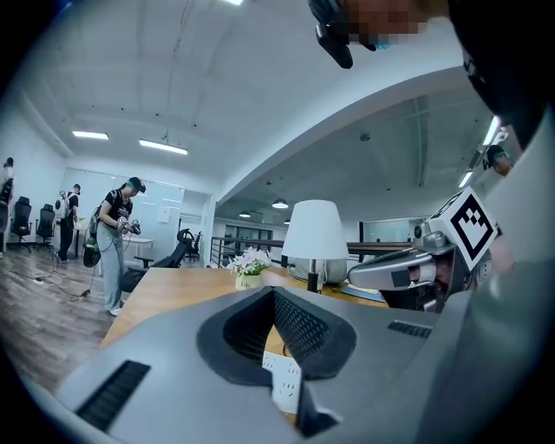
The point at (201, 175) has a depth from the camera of three hundred fifty-nine centimetres.
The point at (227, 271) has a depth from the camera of eighty-one centimetres.
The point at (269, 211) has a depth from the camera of five hundred ninety-one centimetres.
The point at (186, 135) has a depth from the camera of two hundred seventy-one centimetres.
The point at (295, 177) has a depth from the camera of three hundred ninety-five centimetres.
